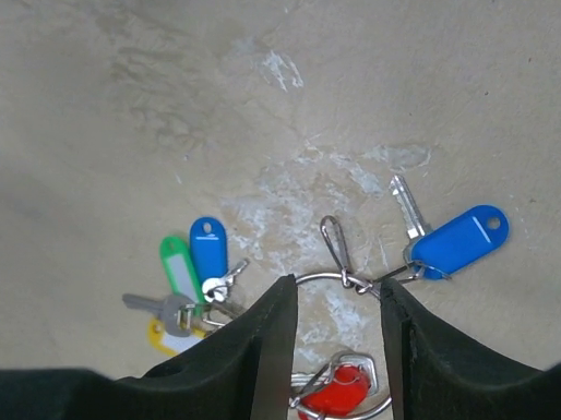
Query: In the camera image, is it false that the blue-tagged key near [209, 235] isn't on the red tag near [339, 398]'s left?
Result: yes
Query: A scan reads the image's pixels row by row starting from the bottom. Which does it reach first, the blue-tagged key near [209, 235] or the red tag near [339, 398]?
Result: the red tag
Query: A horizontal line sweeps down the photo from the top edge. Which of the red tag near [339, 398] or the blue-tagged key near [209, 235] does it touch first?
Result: the blue-tagged key
